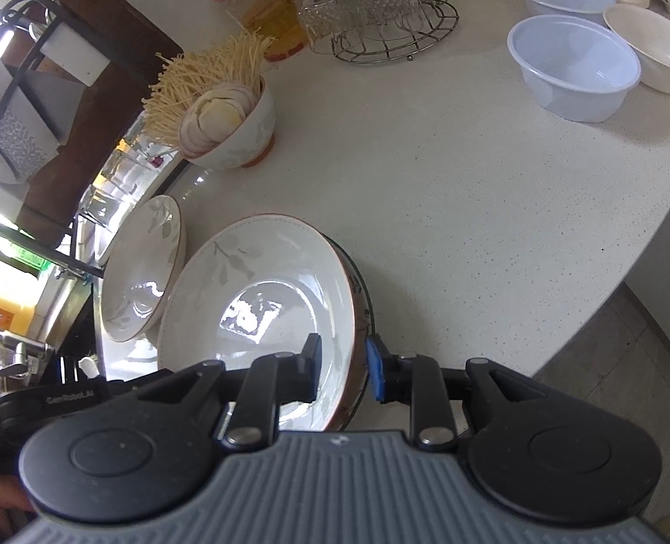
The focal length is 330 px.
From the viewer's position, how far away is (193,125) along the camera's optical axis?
254mm

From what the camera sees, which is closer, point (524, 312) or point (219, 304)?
point (524, 312)

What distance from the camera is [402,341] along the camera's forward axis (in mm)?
202

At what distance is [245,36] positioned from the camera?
0.275 metres

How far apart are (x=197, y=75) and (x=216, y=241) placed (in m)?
0.191

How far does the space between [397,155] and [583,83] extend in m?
0.196

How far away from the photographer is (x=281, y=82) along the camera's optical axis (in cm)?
38.5

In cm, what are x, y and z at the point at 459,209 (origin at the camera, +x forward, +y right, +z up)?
(21.4, 8.7, 4.3)

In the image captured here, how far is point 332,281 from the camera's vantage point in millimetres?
179

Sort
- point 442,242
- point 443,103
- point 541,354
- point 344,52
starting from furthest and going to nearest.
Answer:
1. point 344,52
2. point 443,103
3. point 442,242
4. point 541,354

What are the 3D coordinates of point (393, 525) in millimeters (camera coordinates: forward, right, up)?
(36, 8, -36)

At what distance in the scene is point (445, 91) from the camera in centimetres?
25.5

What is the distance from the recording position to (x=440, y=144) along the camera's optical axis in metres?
0.239

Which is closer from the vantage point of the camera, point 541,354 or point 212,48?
point 541,354

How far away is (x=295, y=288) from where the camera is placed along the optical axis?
0.216m

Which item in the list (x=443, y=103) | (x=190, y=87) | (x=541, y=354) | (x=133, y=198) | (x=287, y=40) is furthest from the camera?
(x=133, y=198)

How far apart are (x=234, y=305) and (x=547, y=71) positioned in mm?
352

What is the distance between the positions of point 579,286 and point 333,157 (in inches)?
8.97

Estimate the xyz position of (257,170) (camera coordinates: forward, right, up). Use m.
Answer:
(0.333, -0.084, 0.109)

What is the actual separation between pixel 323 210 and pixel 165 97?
0.716 ft

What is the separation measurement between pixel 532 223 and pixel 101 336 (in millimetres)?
542

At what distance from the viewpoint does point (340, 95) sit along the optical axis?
317 millimetres

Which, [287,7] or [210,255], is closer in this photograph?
[210,255]
